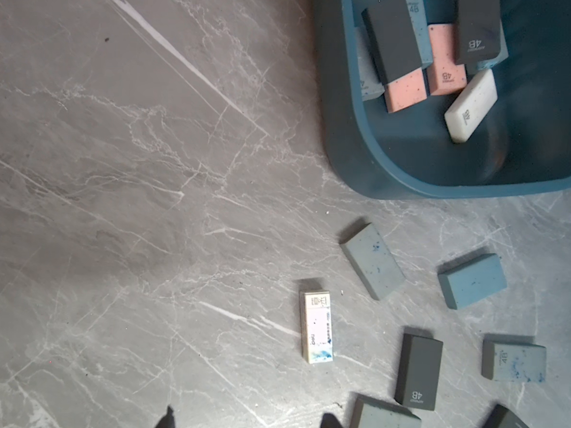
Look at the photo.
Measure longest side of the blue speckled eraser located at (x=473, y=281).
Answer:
It's about 4.8 cm long.
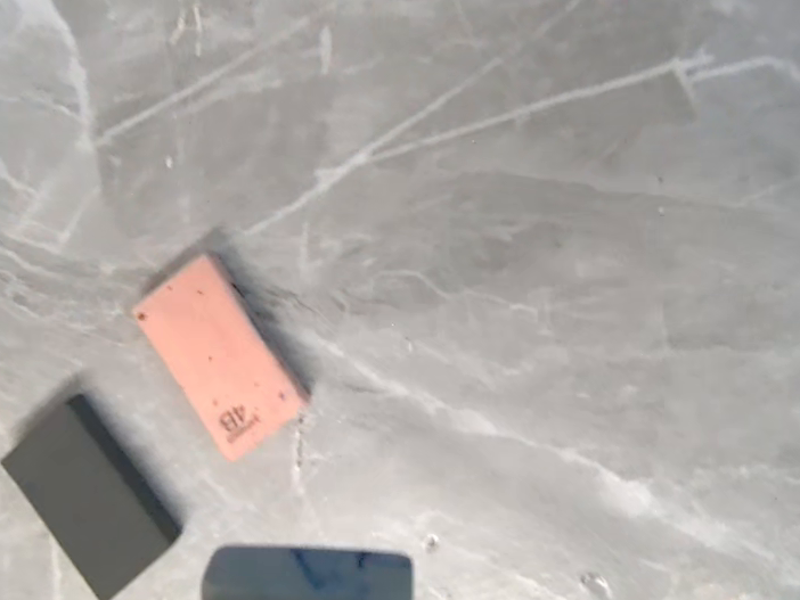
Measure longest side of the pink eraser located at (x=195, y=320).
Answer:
It's about 4.4 cm long.
